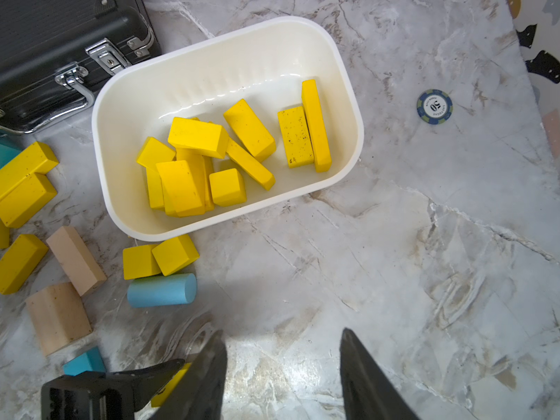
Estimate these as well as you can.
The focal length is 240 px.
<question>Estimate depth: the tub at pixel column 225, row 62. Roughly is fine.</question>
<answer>253mm</answer>
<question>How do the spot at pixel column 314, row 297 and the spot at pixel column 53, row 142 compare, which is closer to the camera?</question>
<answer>the spot at pixel column 314, row 297</answer>
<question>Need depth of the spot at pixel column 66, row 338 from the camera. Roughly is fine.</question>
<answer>242mm</answer>
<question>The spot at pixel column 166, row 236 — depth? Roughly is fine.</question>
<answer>210mm</answer>
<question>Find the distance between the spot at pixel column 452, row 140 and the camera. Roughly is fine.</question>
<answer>269mm</answer>
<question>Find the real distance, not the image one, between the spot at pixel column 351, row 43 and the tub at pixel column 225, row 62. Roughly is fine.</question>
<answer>159mm</answer>
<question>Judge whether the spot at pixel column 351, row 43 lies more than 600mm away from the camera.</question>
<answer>no</answer>
